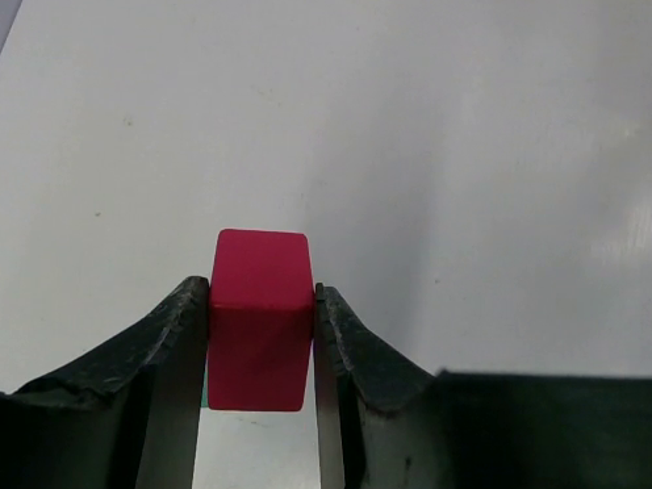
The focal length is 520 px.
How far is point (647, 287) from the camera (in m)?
0.36
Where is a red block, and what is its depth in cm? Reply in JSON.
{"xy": [260, 291], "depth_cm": 15.0}
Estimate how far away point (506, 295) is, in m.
0.37
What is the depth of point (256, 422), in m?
0.36
